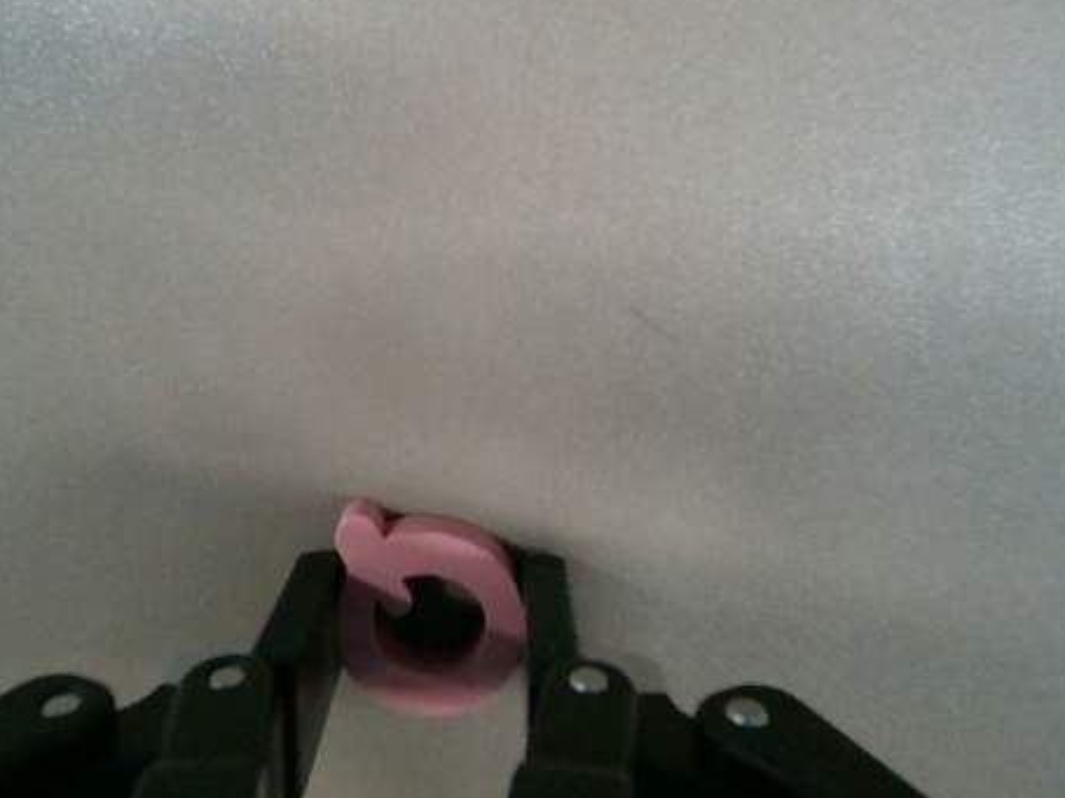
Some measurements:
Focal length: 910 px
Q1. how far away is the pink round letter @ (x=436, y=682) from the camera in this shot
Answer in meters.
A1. About 0.150 meters

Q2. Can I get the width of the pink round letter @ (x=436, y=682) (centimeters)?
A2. About 3.0 centimeters

